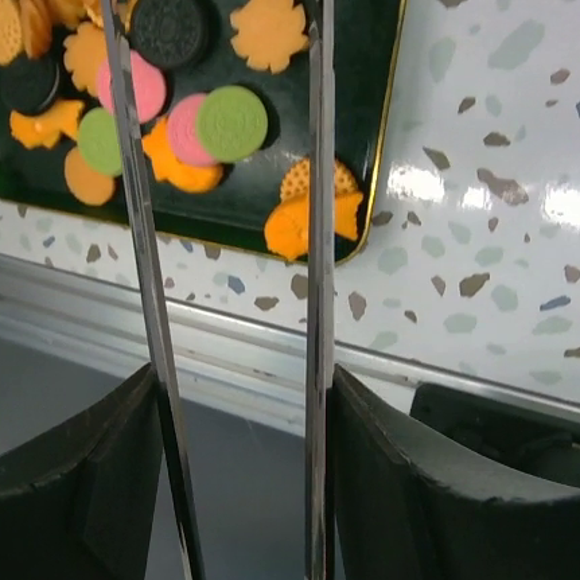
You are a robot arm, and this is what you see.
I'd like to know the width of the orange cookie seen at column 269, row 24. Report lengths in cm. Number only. 3.9
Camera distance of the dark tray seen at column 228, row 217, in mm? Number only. 366
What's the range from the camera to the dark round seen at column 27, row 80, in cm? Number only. 35.3
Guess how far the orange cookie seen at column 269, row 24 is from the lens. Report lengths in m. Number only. 0.286
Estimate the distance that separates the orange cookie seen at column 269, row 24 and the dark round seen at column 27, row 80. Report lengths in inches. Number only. 6.8
